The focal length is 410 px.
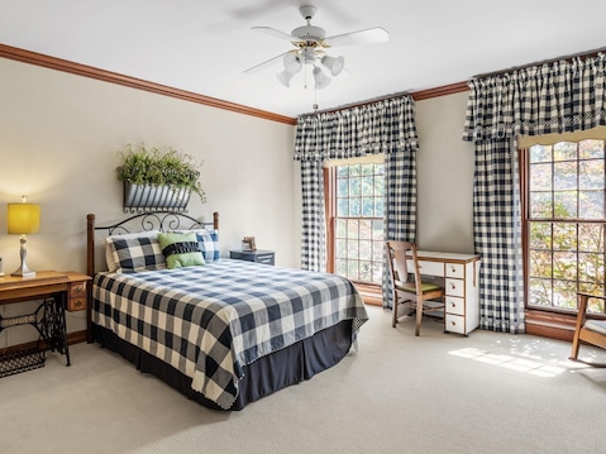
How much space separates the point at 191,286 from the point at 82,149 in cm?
191

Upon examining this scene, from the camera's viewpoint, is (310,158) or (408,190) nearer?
(408,190)

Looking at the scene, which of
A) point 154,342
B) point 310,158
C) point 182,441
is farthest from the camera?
point 310,158

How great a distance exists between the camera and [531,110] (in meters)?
4.07

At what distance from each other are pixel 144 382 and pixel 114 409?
0.41m

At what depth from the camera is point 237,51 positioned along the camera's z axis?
140 inches

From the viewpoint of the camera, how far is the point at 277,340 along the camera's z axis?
2.88m

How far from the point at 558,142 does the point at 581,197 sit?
0.59 metres

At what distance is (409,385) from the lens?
10.1 feet

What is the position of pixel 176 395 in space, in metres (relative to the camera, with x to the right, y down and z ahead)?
(-0.90, 1.19, 2.86)

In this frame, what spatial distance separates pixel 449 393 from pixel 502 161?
98.9 inches

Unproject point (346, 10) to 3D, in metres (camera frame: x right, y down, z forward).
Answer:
(0.30, -1.54, 2.89)

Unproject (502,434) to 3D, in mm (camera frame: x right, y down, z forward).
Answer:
(1148, 1196, 2443)

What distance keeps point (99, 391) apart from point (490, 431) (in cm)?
260

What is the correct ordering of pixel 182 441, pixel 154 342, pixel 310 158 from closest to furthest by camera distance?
pixel 182 441, pixel 154 342, pixel 310 158

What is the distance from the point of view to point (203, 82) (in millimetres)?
4396

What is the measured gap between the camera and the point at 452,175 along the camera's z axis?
475cm

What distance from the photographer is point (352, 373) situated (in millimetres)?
3282

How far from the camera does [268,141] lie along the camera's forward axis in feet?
19.1

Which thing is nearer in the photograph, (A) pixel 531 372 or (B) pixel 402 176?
(A) pixel 531 372

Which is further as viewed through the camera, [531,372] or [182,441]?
[531,372]

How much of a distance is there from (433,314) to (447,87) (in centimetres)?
262

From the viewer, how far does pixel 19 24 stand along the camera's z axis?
117 inches
